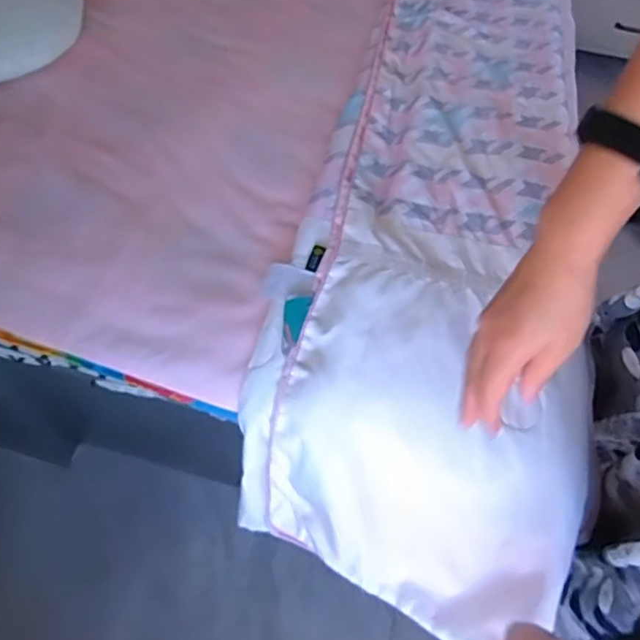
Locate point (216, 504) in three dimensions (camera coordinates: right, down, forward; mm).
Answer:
(-161, 279, 967)

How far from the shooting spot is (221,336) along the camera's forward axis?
2.119 ft

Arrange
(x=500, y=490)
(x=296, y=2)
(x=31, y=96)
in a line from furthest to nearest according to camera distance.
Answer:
1. (x=296, y=2)
2. (x=31, y=96)
3. (x=500, y=490)

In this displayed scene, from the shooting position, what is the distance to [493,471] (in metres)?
0.59

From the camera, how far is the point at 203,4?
3.137ft

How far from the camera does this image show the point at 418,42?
2.953ft

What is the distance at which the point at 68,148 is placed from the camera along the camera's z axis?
2.443ft

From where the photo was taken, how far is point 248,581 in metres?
0.94

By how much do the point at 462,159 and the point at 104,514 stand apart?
0.77m

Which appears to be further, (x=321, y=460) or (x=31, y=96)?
(x=31, y=96)

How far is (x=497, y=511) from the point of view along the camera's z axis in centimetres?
57.8

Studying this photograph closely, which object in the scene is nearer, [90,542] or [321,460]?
[321,460]

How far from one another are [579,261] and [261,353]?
1.223ft

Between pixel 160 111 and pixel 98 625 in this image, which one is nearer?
pixel 160 111

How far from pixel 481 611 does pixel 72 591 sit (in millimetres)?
612

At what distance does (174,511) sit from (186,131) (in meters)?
0.59

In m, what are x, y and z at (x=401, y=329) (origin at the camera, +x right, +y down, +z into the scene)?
(0.090, 0.005, 0.629)

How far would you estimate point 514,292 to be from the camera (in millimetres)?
363

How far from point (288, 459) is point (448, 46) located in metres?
0.71

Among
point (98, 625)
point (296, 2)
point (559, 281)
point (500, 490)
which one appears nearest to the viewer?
point (559, 281)

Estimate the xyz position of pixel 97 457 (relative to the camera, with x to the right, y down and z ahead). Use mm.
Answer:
(-358, 211, 988)

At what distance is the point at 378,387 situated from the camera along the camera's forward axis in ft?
1.98

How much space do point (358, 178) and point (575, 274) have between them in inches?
17.66
